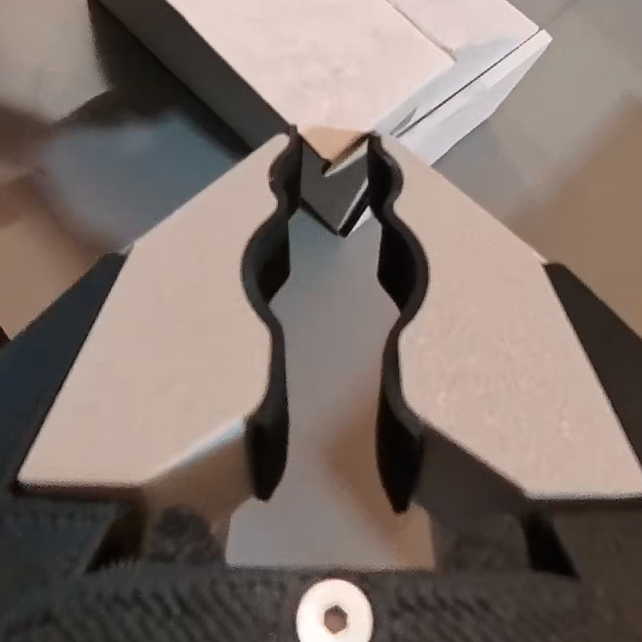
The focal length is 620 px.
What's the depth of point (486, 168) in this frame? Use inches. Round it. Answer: 10
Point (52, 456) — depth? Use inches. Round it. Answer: 3
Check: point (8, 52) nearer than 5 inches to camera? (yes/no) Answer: No
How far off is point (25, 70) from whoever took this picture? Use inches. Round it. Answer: 9
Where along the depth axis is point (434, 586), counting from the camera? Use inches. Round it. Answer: 2
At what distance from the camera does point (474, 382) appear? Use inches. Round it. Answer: 3
